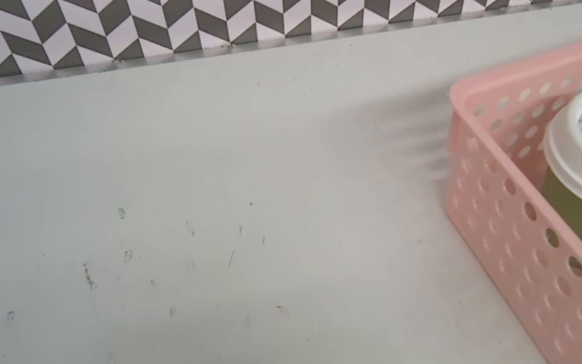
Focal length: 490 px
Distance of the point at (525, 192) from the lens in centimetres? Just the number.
20.7
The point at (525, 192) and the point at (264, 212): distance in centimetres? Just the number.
15.5
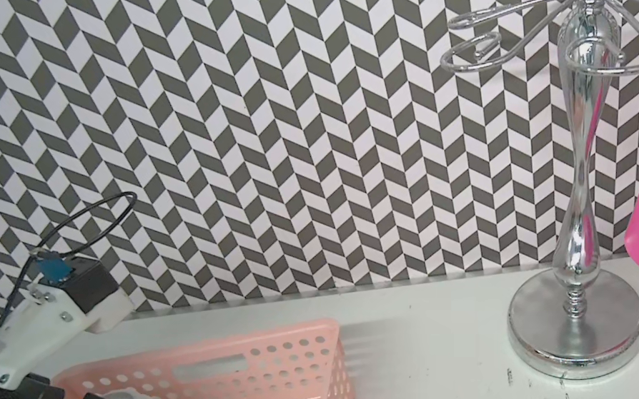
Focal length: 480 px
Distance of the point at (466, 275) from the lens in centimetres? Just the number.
58.5
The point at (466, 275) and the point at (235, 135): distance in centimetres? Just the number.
30.4
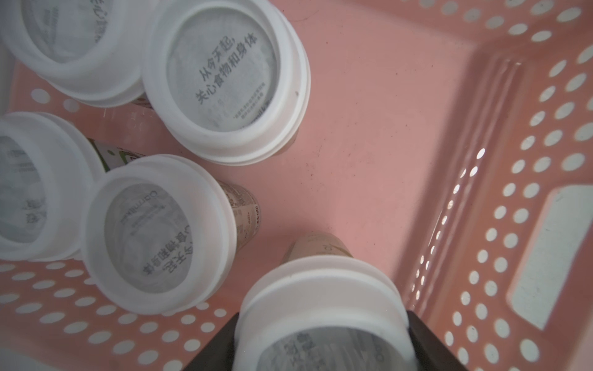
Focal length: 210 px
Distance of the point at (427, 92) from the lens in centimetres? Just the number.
15.7
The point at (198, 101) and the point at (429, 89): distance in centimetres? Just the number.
15.7
